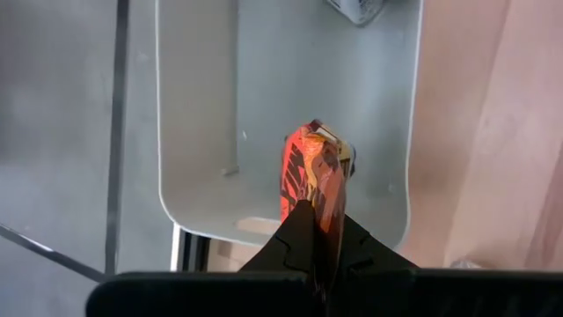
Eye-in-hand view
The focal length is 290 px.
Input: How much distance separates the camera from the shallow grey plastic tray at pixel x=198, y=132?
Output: ~18.6 cm
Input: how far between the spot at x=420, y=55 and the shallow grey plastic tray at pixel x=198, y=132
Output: ~15.2 cm
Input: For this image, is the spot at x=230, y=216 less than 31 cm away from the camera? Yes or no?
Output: Yes
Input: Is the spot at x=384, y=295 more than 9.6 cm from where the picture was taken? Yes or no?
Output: No
